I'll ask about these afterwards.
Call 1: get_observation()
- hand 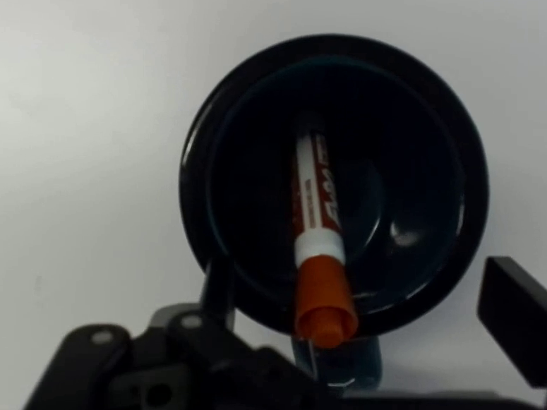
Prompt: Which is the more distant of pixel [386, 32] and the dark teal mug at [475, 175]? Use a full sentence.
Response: Between pixel [386, 32] and the dark teal mug at [475, 175], the one lying at greater depth is pixel [386, 32].

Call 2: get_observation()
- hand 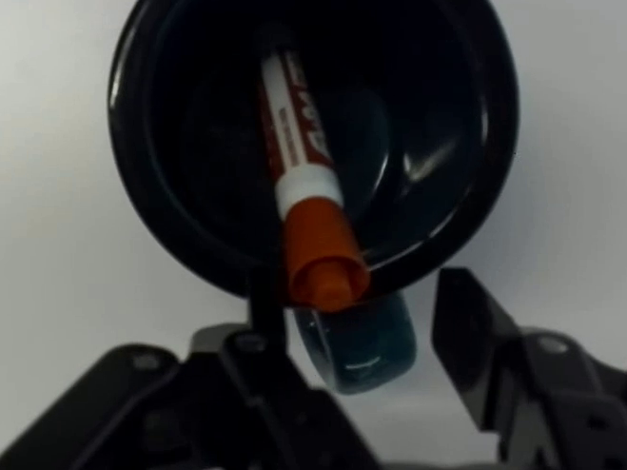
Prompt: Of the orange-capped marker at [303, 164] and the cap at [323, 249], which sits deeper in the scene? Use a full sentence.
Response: Comparing how far the orange-capped marker at [303, 164] and the cap at [323, 249] are from the camera, the farther is the orange-capped marker.

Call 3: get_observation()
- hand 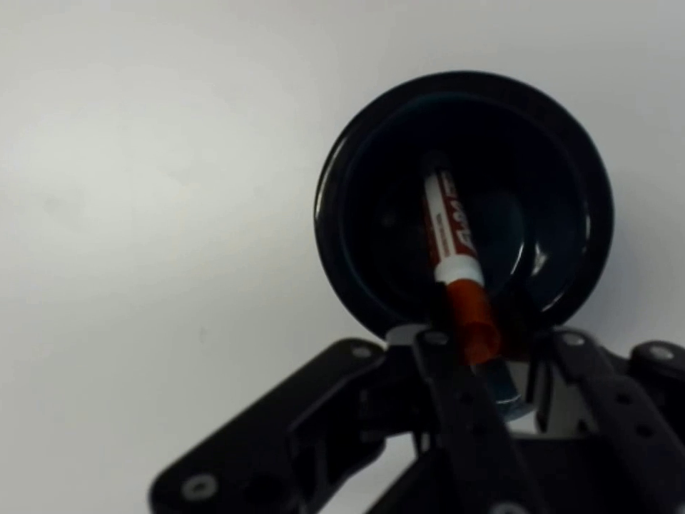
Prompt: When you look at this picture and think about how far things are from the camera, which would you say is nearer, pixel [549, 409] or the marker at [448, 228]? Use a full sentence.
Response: Of the marker at [448, 228] and pixel [549, 409], the one nearer the lens is pixel [549, 409].

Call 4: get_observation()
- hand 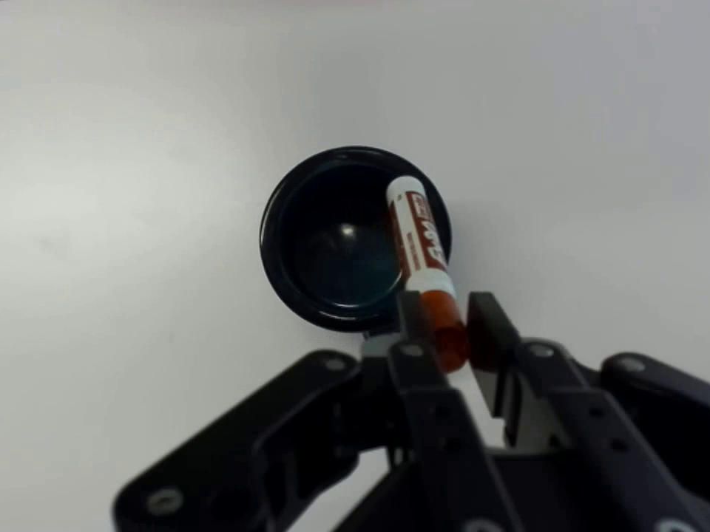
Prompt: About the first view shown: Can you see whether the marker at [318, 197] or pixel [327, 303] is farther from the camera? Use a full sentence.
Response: Given the marker at [318, 197] and pixel [327, 303], the farther one from the lens is the marker at [318, 197].

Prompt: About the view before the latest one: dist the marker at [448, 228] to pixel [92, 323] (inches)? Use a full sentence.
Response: The marker at [448, 228] and pixel [92, 323] sit about 7.9 inches from each other.

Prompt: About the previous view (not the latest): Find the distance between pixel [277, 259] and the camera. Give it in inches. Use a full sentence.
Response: From where the picture was taken, pixel [277, 259] is about 10.9 inches away.

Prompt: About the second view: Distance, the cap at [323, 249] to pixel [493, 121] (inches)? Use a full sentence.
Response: The distance of the cap at [323, 249] from pixel [493, 121] is about 2.4 inches.

